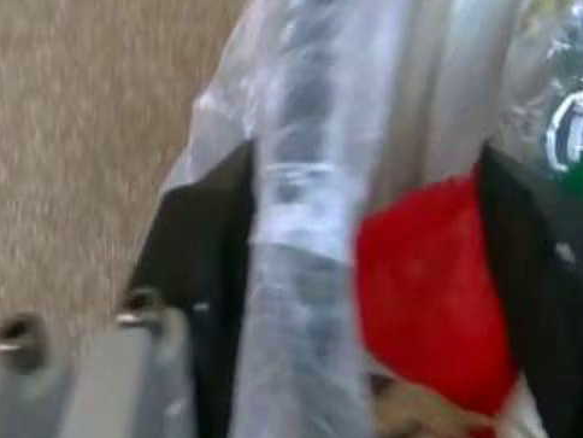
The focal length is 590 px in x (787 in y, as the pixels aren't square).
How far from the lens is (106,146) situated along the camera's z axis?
1.134 feet

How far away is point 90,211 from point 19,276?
1.73 inches

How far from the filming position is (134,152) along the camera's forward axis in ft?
1.140

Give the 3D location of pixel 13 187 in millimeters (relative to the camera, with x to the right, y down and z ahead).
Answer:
(-152, -13, 332)

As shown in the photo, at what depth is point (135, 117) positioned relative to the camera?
352 mm

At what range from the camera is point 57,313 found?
32.2 cm

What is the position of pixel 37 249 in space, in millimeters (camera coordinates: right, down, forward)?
(-136, 12, 328)

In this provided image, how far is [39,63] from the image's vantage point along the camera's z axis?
35.0 cm

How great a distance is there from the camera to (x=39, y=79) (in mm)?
348

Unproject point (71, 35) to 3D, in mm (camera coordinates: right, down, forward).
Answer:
(-130, -82, 357)

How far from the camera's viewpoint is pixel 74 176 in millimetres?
339

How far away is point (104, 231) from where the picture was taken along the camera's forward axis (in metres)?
0.335

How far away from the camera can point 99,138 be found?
0.346m
